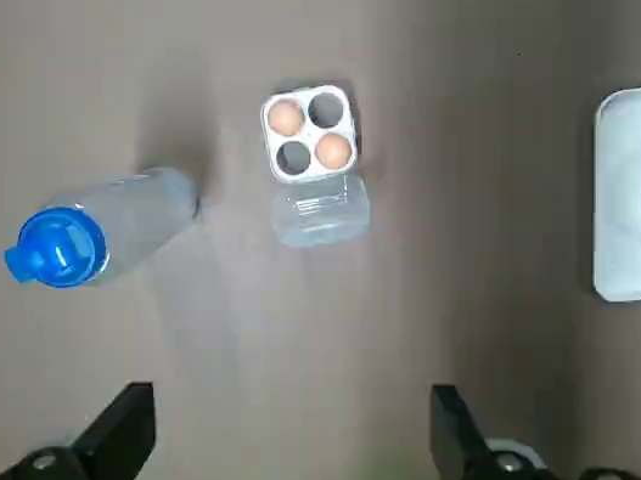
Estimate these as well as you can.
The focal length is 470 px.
Q1. The gripper tips — how far from the bottle @ (90, 235)?
A1. Around 27.1 centimetres to the bottle @ (90, 235).

Q2. Measure how far the egg box @ (309, 129) is from the gripper's fingertips.
A2. 43.3 centimetres in a straight line.

